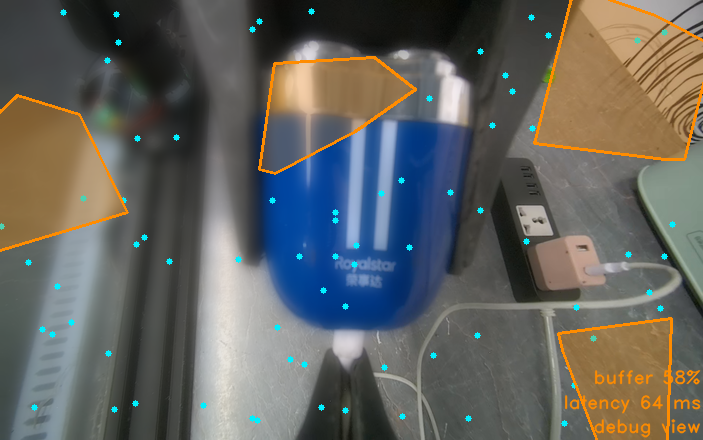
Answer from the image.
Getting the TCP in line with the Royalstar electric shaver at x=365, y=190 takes 0.00 metres to the right and 0.07 metres up.
